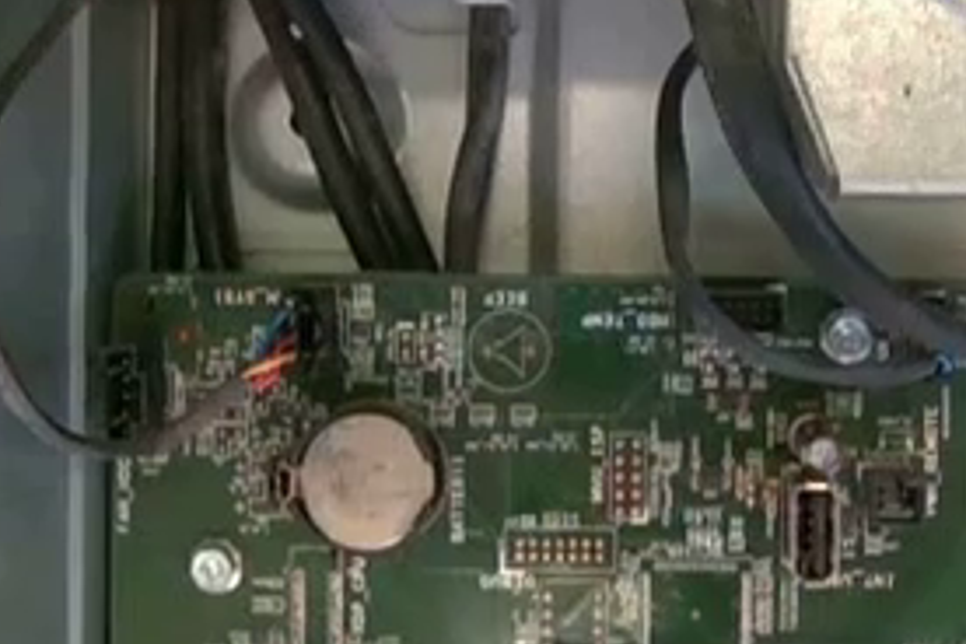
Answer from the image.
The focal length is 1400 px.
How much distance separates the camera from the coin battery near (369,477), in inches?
Approximately 8.0 inches.

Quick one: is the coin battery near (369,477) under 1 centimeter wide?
no

